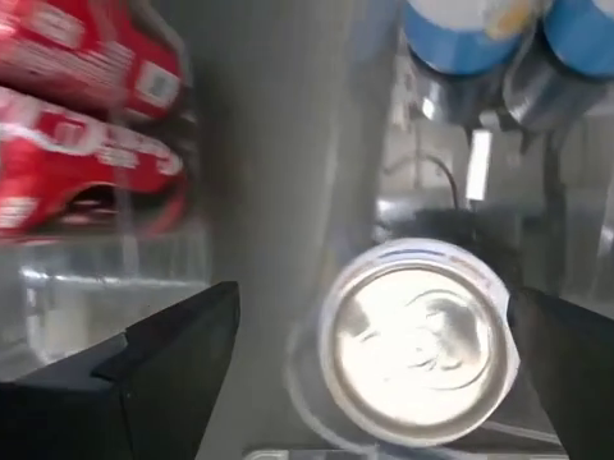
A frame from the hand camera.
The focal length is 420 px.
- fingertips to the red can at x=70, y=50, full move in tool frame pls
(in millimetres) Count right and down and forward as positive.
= [-133, -70, 108]
